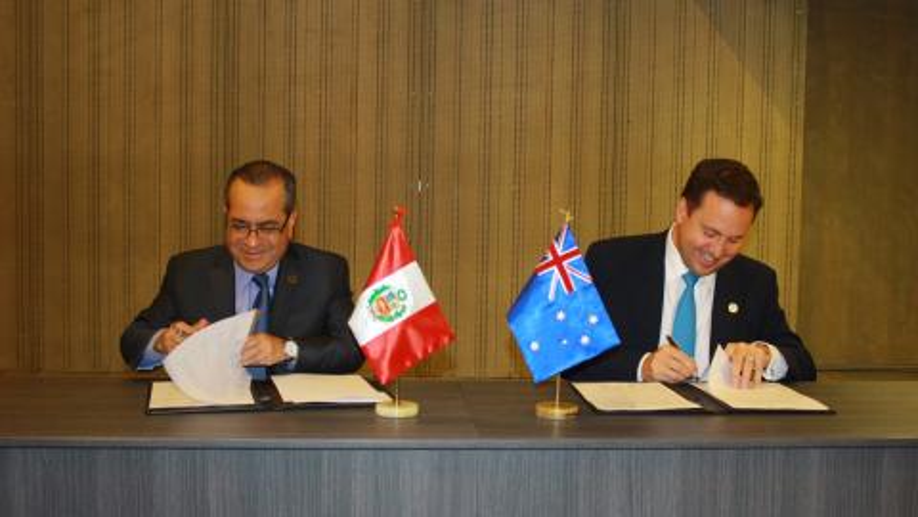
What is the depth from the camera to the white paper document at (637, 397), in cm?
272.7
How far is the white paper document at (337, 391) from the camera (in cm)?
274.2
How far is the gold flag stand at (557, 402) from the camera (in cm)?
251.8
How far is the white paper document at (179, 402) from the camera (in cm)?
258.8
